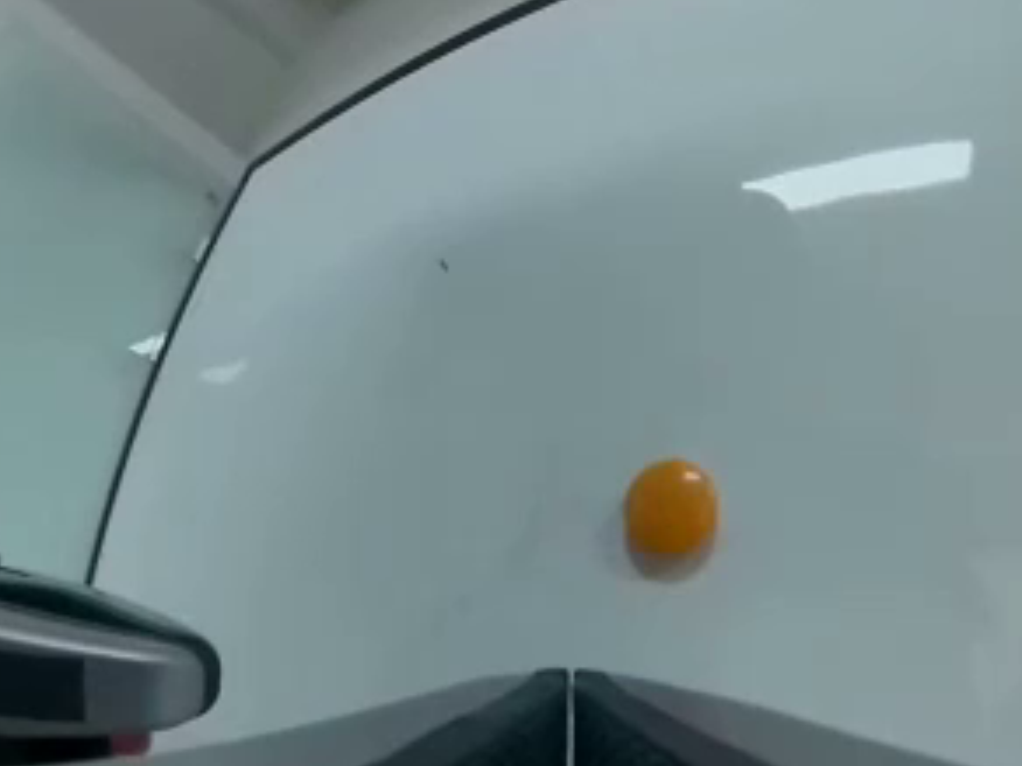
Can you estimate how wide the magnet actually is?
(A) 3.3 inches
(B) 5.6 inches
(C) 1.1 inches
(D) 1.9 inches
Answer: C
How far does the magnet lie from the point of view of this shot?
(A) 3.1 inches
(B) 4.4 inches
(C) 6.2 inches
(D) 2.2 inches
Answer: C
